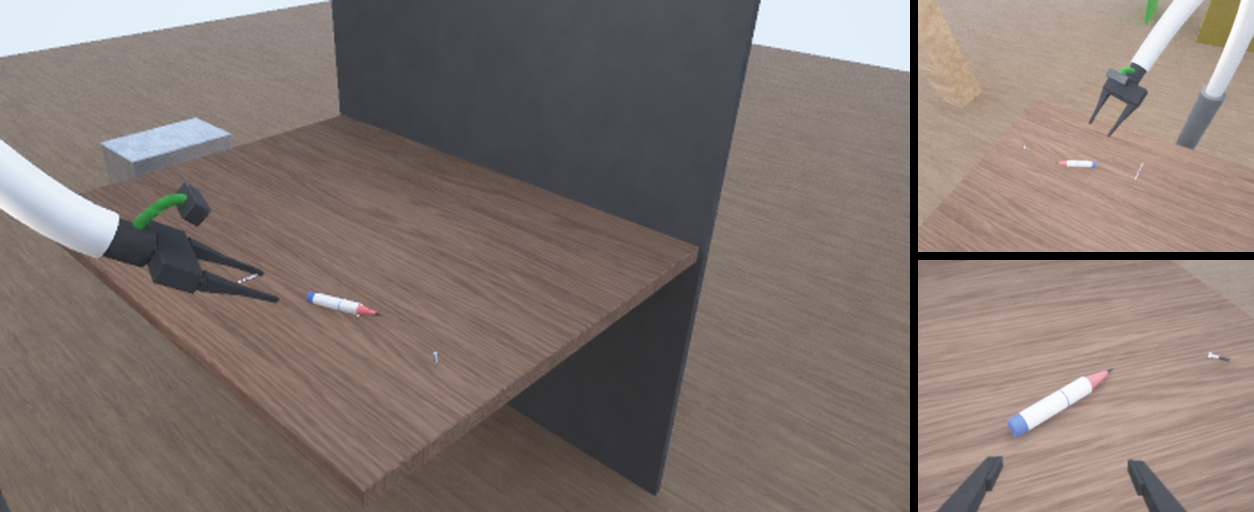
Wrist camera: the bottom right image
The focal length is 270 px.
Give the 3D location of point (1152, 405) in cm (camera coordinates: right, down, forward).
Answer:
(6.3, 1.9, 27.3)

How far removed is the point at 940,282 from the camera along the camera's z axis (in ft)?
1.405

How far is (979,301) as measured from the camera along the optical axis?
0.392m

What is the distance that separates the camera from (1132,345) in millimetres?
336

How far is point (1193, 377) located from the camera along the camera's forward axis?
303 mm

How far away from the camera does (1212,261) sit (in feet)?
6.619

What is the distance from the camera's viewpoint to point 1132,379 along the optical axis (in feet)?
0.971

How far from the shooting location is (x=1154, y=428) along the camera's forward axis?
10.03 inches

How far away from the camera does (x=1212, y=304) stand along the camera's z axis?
410 millimetres

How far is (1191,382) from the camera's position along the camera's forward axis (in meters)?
0.299
